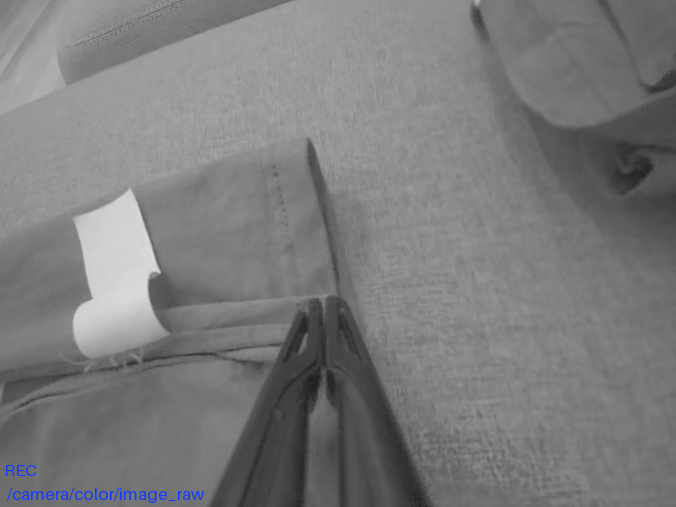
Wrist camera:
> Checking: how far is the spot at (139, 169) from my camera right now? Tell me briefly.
About 6.7 in from the camera.
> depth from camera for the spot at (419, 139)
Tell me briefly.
5.7 in or so.
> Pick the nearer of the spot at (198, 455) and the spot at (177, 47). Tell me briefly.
The spot at (198, 455), by the look of it.
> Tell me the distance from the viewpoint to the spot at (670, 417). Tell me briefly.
Approximately 3.4 in.
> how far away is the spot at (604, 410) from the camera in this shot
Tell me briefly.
Around 3.5 in.
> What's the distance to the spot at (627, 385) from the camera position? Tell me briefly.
Looks like 3.6 in.
